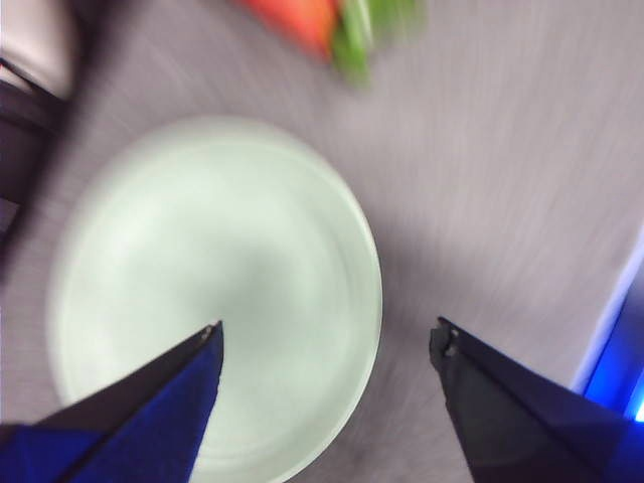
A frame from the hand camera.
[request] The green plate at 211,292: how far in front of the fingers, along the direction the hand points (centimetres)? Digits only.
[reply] 14.0
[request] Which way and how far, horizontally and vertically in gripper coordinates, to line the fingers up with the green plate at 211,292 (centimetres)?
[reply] 7.3 left, 5.7 down
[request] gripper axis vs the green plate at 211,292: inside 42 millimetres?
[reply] no
